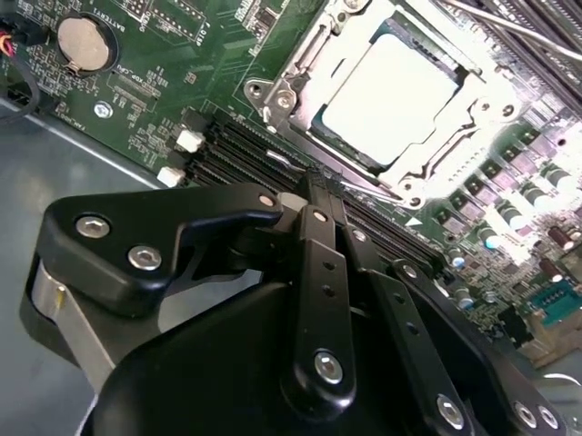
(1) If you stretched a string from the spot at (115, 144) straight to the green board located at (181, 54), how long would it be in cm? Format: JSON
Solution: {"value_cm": 5.5}
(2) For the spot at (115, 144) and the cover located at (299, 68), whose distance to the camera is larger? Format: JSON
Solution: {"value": "spot at (115, 144)"}
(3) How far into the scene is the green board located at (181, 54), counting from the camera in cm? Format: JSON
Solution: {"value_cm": 14.8}
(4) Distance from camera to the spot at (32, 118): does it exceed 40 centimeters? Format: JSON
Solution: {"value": false}
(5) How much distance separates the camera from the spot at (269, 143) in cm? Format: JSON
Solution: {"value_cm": 16.5}
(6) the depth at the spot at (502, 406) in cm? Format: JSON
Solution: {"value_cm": 7.7}
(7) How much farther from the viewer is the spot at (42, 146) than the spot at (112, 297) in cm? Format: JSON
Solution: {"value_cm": 8.4}
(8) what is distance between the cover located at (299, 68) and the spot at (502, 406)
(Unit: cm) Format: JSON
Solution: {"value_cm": 12.7}
